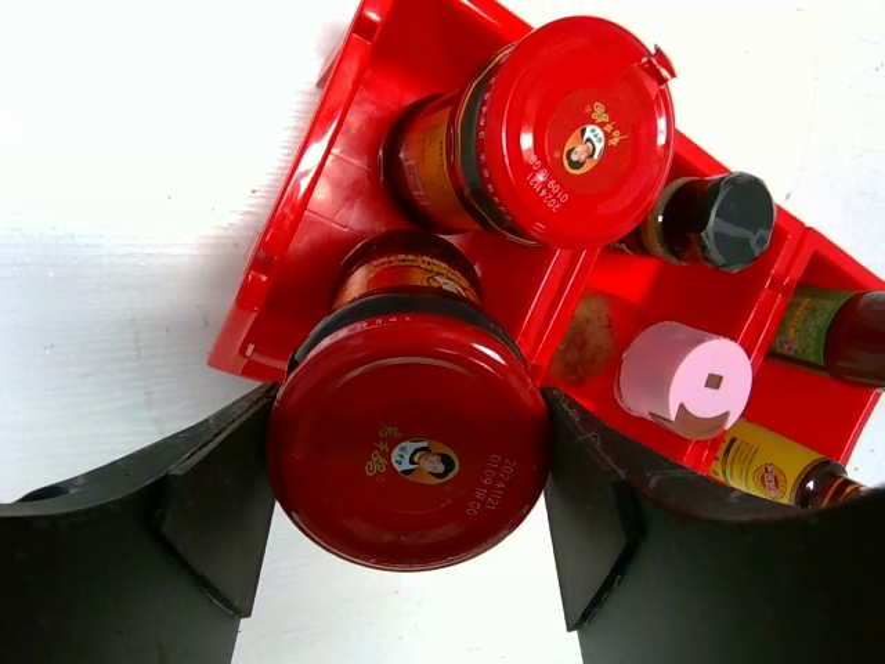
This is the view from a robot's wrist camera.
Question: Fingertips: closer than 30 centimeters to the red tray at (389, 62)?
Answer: yes

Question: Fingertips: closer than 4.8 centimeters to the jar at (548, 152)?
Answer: no

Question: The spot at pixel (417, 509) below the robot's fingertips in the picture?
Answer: yes

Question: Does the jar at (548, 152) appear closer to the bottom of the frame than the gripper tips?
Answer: no

